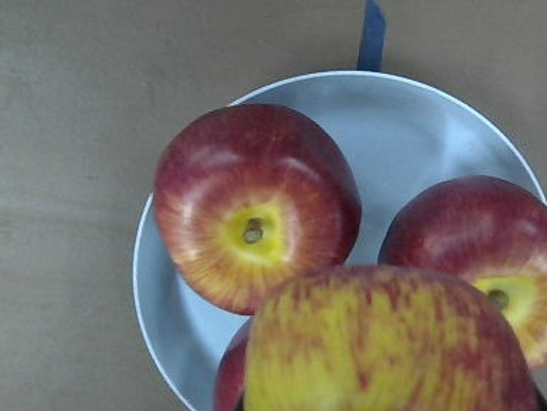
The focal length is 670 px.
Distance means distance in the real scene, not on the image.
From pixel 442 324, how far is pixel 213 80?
0.192 meters

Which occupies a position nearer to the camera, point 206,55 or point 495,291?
point 495,291

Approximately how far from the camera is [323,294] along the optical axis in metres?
0.129

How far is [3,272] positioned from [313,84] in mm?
168

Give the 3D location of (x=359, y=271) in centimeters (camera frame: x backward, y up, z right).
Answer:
(-13.7, -1.3, 1.8)

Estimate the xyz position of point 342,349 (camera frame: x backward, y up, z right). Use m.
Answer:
(-0.118, -0.025, 0.012)

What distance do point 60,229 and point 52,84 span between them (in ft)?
0.213

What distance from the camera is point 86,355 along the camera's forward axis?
330mm

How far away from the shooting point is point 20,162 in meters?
0.306

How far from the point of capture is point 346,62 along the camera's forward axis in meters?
0.281

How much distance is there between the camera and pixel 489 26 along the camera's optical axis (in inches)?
10.73

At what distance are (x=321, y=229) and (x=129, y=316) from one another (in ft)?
0.427

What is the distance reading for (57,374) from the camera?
1.095 feet

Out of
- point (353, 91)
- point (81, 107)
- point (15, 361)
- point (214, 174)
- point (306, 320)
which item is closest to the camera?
point (306, 320)

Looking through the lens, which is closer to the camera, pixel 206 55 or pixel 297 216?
pixel 297 216

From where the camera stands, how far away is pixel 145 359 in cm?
32.8

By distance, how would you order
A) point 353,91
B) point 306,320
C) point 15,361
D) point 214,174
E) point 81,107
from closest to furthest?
1. point 306,320
2. point 214,174
3. point 353,91
4. point 81,107
5. point 15,361

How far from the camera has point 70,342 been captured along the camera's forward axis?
1.078ft

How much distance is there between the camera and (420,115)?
0.275m

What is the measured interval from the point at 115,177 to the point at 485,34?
17.2cm

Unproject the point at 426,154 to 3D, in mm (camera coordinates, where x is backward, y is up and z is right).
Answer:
(-285, 22, 66)

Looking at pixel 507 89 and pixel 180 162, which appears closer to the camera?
pixel 180 162

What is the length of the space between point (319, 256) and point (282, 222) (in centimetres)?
1.8
